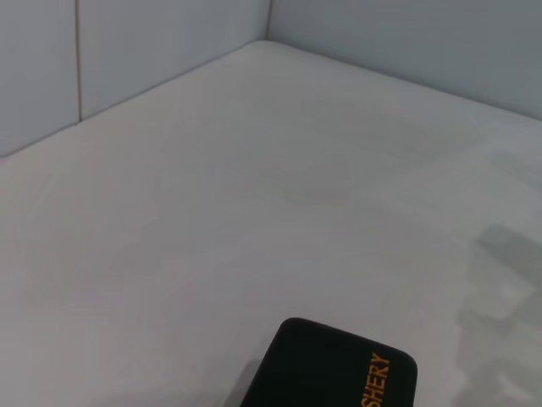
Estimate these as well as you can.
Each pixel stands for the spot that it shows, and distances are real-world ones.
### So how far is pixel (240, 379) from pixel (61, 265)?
About 13.2 centimeters apart.

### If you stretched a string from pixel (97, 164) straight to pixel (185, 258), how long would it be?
Approximately 12.7 centimeters.

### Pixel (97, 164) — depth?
Close to 41.4 centimeters.

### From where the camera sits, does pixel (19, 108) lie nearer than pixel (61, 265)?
no

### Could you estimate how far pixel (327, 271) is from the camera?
I'd estimate 35.5 centimeters.

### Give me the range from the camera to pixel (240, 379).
About 27.5 centimeters from the camera.

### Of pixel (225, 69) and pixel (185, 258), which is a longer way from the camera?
Pixel (225, 69), it's more distant.

